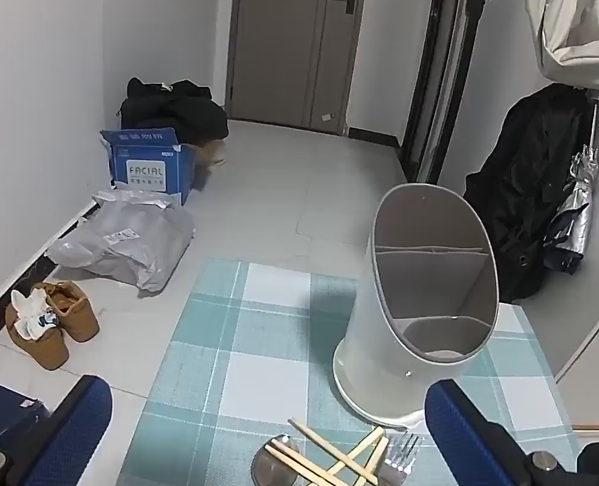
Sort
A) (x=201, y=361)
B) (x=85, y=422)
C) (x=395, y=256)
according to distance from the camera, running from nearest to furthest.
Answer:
(x=85, y=422) < (x=395, y=256) < (x=201, y=361)

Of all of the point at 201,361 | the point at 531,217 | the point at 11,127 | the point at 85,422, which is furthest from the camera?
the point at 11,127

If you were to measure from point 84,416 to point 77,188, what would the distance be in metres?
1.233

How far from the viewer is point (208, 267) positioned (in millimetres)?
438

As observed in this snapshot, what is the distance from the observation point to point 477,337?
25.3cm

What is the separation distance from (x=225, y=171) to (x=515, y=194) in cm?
141.8

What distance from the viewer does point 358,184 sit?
1.873 meters

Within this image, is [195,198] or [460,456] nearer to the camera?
[460,456]

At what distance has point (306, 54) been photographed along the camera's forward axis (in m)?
2.311

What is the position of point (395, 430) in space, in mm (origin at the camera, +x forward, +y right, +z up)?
(293, 88, -163)

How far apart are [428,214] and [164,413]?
0.891 feet

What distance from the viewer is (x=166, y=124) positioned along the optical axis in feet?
3.906

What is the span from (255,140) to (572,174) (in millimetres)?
1929

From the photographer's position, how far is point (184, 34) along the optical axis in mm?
1714

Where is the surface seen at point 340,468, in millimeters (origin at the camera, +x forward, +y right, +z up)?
(255, 36, -177)

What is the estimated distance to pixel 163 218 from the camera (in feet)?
3.604

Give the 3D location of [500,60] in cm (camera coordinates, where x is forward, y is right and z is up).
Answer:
(90.9, 61.4, 56.1)

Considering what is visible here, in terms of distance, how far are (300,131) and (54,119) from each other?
181.0 centimetres

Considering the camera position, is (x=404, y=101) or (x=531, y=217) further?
(x=404, y=101)

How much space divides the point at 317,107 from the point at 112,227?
1897 mm

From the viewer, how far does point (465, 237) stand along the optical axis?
11.31 inches

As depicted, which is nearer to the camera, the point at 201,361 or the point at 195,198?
the point at 201,361

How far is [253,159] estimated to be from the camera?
194.0 cm
